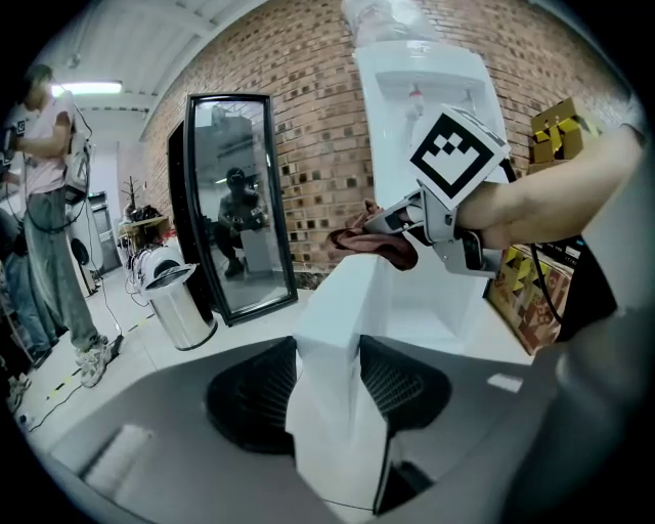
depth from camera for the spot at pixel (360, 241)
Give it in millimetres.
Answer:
208 millimetres
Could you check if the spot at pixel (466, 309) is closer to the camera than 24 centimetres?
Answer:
no
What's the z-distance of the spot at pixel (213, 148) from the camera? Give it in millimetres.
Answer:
456 millimetres
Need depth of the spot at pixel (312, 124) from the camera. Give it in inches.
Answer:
24.0 inches
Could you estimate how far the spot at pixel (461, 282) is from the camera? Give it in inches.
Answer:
12.7 inches
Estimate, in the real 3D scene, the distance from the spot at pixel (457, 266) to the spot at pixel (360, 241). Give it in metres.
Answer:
0.126 metres
